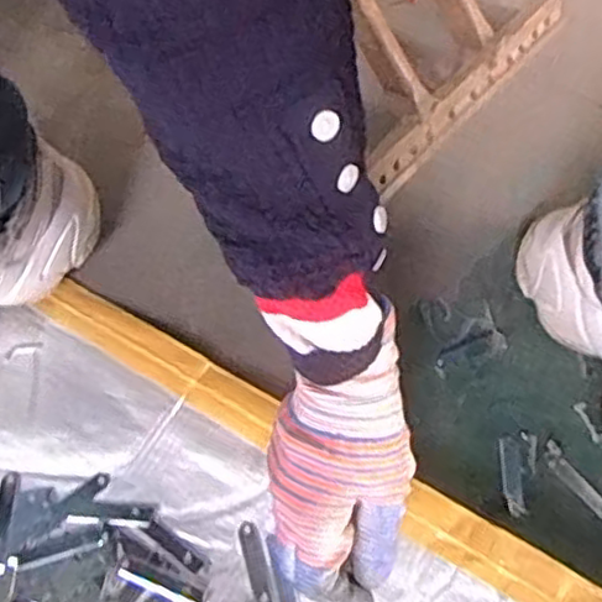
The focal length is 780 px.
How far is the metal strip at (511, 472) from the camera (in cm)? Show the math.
Edges: (509, 436), (516, 518)
True size ≈ 4.9 cm
Size in the image = √((516 - 509)² + (518 - 436)²) = 82 px
Depth = focal length × true size / size in the image = 780 × 4.9 / 82 = 46.6 cm
